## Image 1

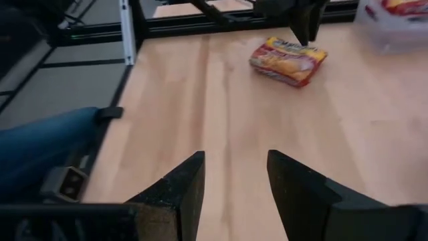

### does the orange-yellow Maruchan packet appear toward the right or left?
Right.

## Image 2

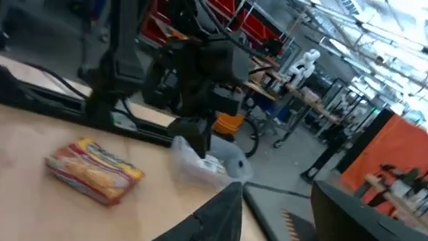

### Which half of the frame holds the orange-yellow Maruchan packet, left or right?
Left.

